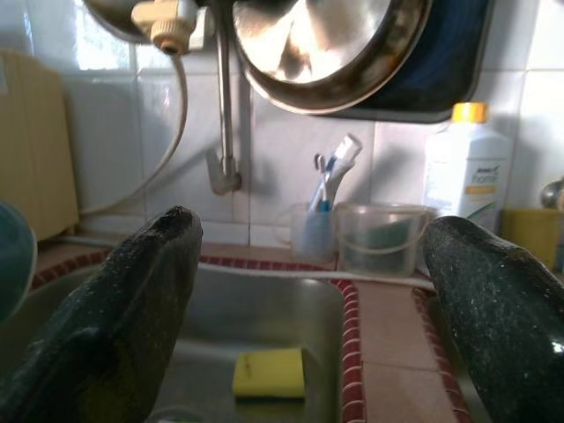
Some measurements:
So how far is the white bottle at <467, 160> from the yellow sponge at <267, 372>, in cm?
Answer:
36.9 cm
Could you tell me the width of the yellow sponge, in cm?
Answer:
6.4 cm
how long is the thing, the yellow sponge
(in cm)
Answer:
9.2 cm
